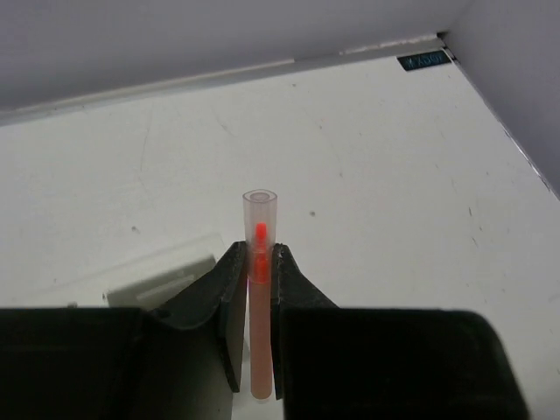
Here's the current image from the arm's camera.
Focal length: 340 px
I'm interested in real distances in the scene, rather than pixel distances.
As the crow flies, pixel x=338, y=62 to pixel x=50, y=260 is 48.5 centimeters.
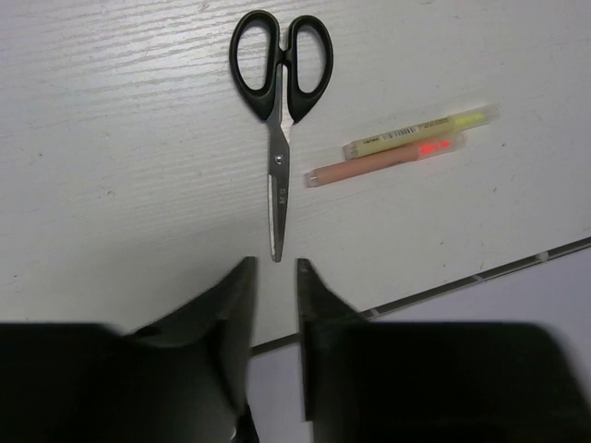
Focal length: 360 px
As the crow flies, pixel x=573, y=257 to pixel x=320, y=213 is 24.2 centimeters.
